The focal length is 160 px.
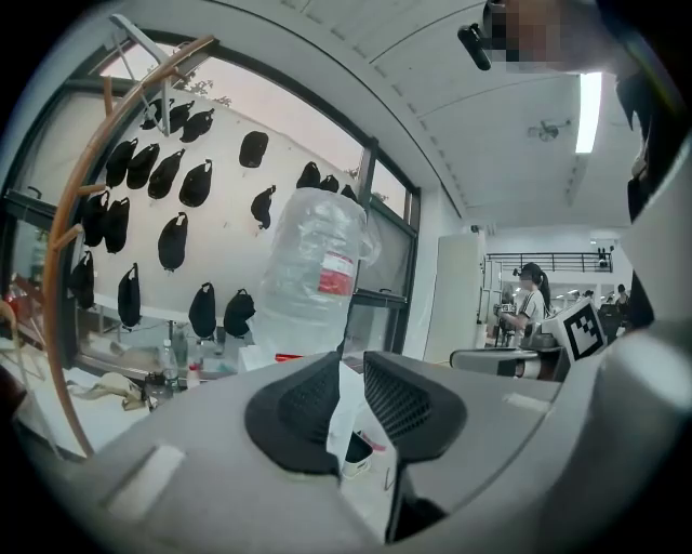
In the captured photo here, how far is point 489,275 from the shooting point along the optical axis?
1.86 metres

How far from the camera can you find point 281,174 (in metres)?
0.88

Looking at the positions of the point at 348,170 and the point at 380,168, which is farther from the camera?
the point at 380,168

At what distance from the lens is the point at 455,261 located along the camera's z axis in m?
1.49

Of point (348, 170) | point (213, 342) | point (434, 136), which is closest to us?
point (213, 342)

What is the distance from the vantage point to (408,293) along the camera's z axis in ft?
5.79

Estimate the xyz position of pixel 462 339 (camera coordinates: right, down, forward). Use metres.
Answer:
(1.062, 0.613, 1.293)

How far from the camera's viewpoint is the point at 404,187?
1877mm

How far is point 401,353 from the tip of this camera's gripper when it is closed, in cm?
188.1

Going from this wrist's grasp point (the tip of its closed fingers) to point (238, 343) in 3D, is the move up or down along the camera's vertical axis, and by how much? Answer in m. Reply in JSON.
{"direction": "down", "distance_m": 0.345}

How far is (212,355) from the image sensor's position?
0.69m

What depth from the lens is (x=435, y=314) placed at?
5.051 feet

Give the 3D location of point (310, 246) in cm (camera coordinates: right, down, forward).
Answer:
(-8.6, -6.3, 36.3)

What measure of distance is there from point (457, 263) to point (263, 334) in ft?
5.70

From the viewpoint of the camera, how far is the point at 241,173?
729 mm

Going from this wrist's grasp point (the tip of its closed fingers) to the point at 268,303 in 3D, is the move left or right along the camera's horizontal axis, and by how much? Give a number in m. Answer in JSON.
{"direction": "left", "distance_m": 0.189}

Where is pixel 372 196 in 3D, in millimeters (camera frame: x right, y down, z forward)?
(207, -674, 1336)

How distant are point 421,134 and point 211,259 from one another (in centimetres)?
213.1

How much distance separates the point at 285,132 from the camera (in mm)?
871

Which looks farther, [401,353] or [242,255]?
[401,353]

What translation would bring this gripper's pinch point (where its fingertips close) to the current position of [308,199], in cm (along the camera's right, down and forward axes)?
(-11.0, -24.3, 28.1)

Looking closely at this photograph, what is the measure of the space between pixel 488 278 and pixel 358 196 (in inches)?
81.33

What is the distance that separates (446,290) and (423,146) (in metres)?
1.56

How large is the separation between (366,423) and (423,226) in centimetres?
198.9

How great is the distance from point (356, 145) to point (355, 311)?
154.3 cm

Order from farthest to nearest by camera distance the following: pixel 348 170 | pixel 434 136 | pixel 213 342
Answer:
pixel 434 136
pixel 348 170
pixel 213 342
